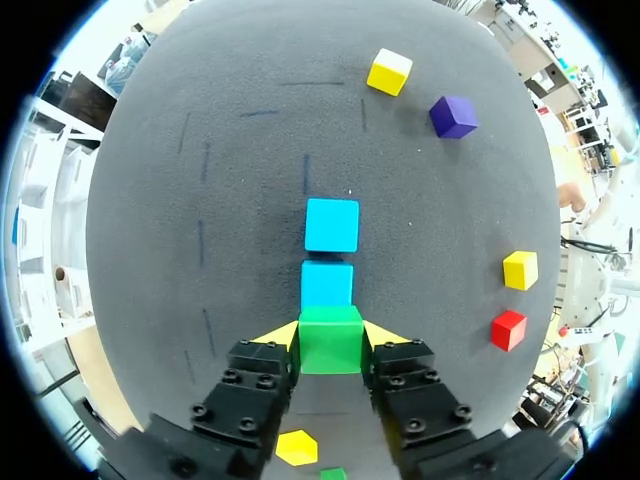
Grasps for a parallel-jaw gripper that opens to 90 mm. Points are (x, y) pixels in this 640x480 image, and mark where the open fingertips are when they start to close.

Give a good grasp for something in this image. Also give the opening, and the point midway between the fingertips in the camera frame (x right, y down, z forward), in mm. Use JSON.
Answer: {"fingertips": [[291, 225], [367, 228]], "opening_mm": 52, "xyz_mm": [0, -12, 142]}

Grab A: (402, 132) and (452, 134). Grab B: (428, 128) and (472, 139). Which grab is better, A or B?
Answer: B

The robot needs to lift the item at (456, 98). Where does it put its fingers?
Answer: [[437, 91], [454, 158]]

